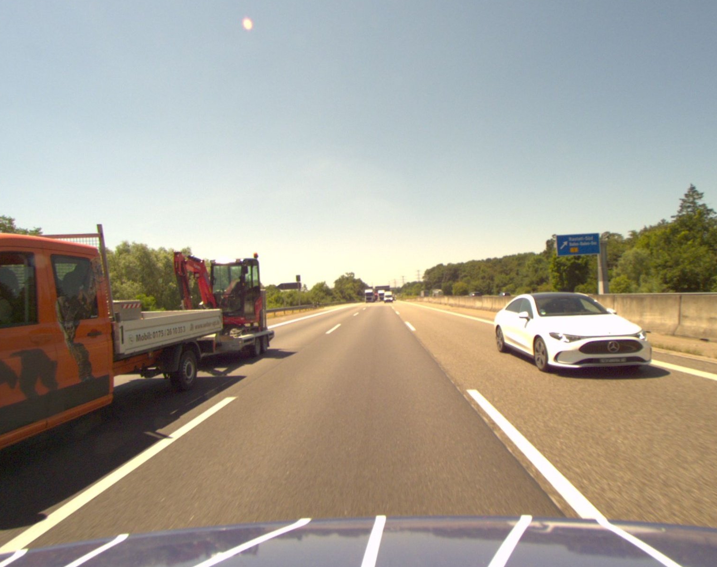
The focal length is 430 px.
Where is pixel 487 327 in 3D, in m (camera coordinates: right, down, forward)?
(3.65, 1.23, 11.76)

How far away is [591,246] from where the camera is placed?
54.5 meters

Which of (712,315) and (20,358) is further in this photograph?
(712,315)

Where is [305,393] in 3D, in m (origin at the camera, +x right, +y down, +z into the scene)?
(-0.89, 1.91, 7.43)

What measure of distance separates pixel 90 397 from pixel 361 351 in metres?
8.16

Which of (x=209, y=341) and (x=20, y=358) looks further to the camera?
(x=209, y=341)

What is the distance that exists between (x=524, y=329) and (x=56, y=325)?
9527 mm

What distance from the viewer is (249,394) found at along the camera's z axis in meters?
7.60

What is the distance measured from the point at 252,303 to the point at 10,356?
26.9ft

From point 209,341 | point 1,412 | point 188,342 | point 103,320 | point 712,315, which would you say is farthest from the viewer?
point 712,315

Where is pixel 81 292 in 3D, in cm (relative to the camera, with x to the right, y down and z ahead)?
(-321, 11, 523)

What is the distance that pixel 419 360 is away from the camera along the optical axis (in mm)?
10599

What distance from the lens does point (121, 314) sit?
5.80 metres

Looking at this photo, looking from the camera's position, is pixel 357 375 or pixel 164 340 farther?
pixel 357 375

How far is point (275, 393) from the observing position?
7.57 meters

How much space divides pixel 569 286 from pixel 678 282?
71.3 ft

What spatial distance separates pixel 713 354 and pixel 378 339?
33.0 feet

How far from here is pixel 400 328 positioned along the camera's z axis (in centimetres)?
2051

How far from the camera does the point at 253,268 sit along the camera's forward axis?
41.1 feet

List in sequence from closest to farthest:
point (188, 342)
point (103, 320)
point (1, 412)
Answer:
point (1, 412) < point (103, 320) < point (188, 342)

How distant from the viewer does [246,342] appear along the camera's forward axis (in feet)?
35.5

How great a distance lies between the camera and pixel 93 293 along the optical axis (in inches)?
210

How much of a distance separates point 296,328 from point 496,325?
14.2 meters
